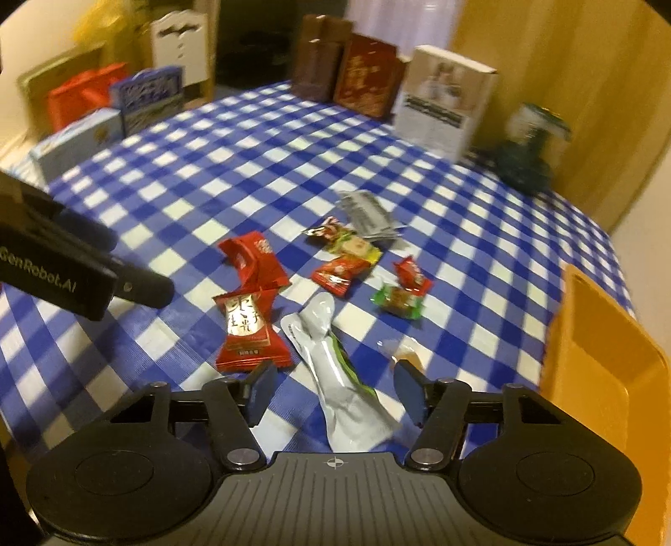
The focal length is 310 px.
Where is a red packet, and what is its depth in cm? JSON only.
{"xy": [411, 277], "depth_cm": 27.7}
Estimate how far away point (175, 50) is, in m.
0.995
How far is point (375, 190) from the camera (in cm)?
39.1
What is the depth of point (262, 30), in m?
0.670
